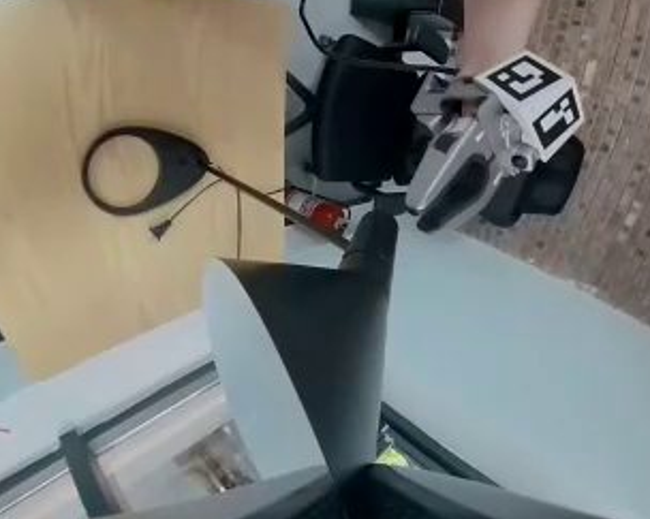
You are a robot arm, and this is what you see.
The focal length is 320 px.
<question>Let me know the depth of the spot at (462, 186). Use cm. No need to be exact. Reply in plain English.</question>
<answer>32 cm from the camera.</answer>
<question>Let me know the depth of the spot at (505, 280). Use cm. No need to be exact. Reply in plain English.</question>
<answer>144 cm from the camera.</answer>
<question>Let me know the depth of the spot at (418, 242). Use cm. No need to be exact. Reply in plain English.</question>
<answer>173 cm from the camera.</answer>
<question>Let me know the depth of the spot at (578, 329). Use cm. No need to be exact. Reply in plain English.</question>
<answer>113 cm from the camera.</answer>
